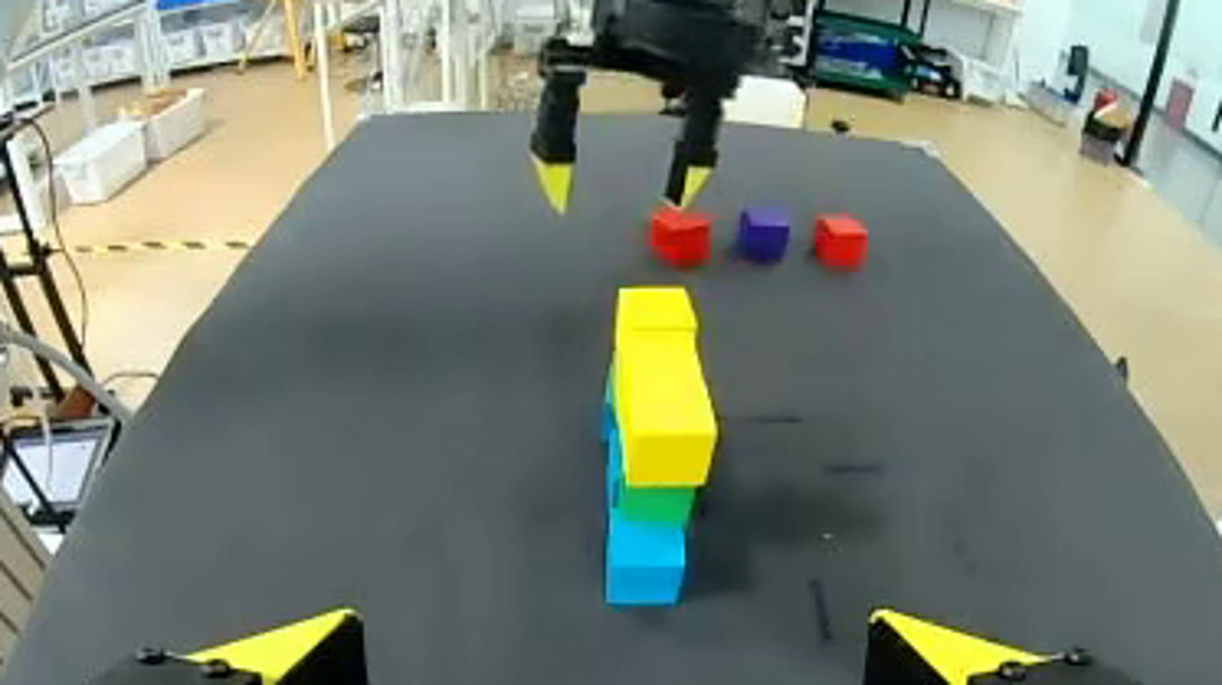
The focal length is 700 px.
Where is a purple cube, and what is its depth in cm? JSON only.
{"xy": [761, 237], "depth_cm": 50.9}
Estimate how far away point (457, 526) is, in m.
0.310
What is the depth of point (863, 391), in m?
0.407
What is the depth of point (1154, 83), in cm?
319.9
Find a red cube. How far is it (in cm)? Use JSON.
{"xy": [840, 237], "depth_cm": 51.0}
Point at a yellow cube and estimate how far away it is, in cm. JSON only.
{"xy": [666, 404], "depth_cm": 25.2}
